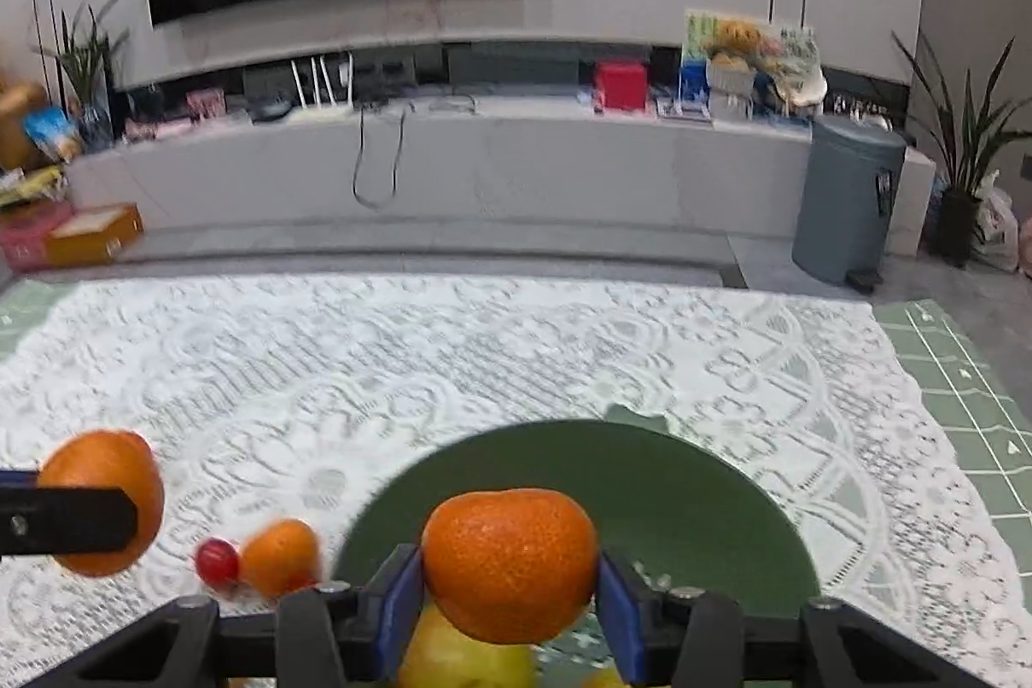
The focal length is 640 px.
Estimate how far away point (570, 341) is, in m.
0.515
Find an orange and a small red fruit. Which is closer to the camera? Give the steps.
Orange: at (509, 561), depth: about 13.5 cm
Small red fruit: at (214, 561), depth: about 31.8 cm
Comparison: 13.5 < 31.8
Closer to the camera: orange
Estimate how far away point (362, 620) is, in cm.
10.3
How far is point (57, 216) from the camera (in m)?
1.761
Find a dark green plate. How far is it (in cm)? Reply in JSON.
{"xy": [665, 504], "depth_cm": 30.7}
